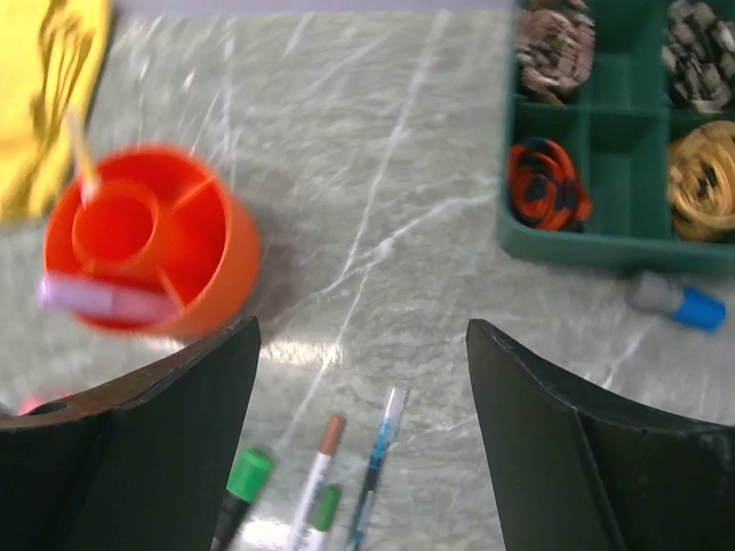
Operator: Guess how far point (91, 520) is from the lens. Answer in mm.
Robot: 67 mm.
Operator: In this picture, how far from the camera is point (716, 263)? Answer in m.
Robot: 0.321 m.
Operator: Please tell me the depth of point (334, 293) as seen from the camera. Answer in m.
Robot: 0.406 m.
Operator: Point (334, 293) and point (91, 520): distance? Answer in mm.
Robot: 340 mm.
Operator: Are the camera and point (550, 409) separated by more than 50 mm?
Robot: Yes.
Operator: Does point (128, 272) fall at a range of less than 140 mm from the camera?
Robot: No.
